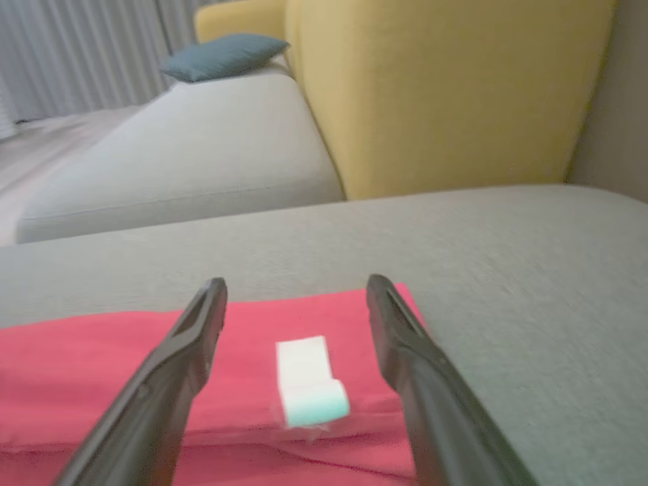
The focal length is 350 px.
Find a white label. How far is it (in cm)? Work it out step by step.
Pixel: (308, 380)
Endpoints: (279, 387), (333, 377)
Size in pixels = sqrt((333 - 279)**2 + (387 - 377)**2) = 55 px
True size ~ 2.6 cm
Distance = focal length * true size / size in pixels = 350 * 2.6 / 55 = 16.5 cm
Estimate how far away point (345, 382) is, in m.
0.172
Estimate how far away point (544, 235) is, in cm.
28.3
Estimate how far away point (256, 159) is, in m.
0.580
